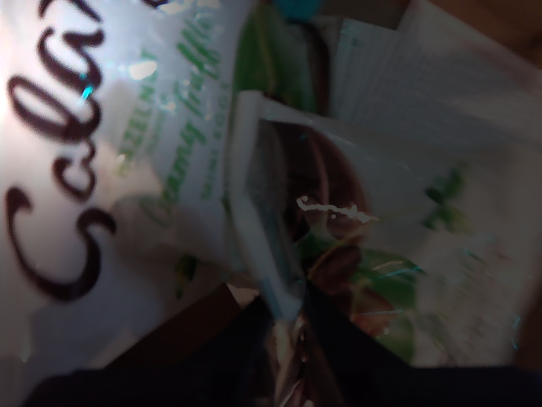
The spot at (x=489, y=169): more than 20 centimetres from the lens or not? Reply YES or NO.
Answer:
NO
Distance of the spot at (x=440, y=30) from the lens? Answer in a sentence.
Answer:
The spot at (x=440, y=30) sits 15.6 centimetres from the camera.
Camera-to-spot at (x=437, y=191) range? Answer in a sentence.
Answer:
The spot at (x=437, y=191) lies at roughly 14.9 centimetres from the camera.
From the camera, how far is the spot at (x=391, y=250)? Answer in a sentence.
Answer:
The photo places the spot at (x=391, y=250) at a depth of 14.4 centimetres.
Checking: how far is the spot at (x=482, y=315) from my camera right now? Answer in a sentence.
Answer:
The range from the camera to the spot at (x=482, y=315) is 17.0 centimetres.
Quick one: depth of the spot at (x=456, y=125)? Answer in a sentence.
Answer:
From where the picture was taken, the spot at (x=456, y=125) is about 16.2 centimetres away.
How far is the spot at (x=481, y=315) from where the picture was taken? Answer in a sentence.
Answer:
From the lens, the spot at (x=481, y=315) is about 17.0 centimetres away.
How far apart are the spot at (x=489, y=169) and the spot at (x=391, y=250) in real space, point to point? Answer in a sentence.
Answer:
The direct distance between the spot at (x=489, y=169) and the spot at (x=391, y=250) works out to 5.7 centimetres.
